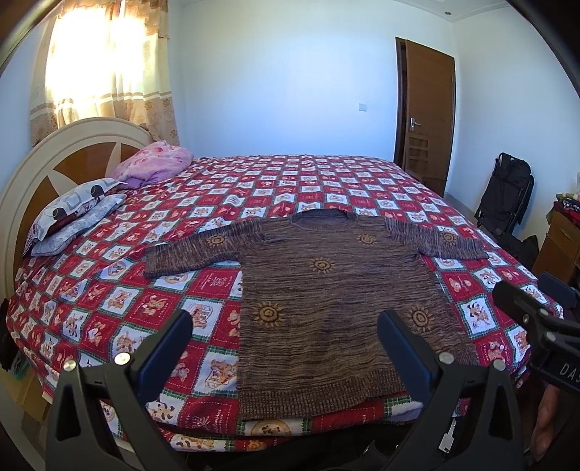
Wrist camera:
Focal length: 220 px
Camera-wise, point (x=328, y=254) or point (x=306, y=110), which is closer? point (x=328, y=254)
Camera-wise, point (x=238, y=393) or point (x=228, y=128), which is closer? point (x=238, y=393)
Camera-wise, point (x=198, y=409) or point (x=389, y=130), which is closer? point (x=198, y=409)
Estimate the camera's range to point (x=310, y=101). (Unit: cm) 205
Give me the direct distance from point (x=389, y=130) to point (x=310, y=101). (Unit: cm) 98
Based on this photo, what's the distance between point (x=328, y=254) and point (x=238, y=393) (cm)? 34
Taking depth into account, what's the distance between point (x=306, y=110) and point (x=228, y=128) (cm)? 92
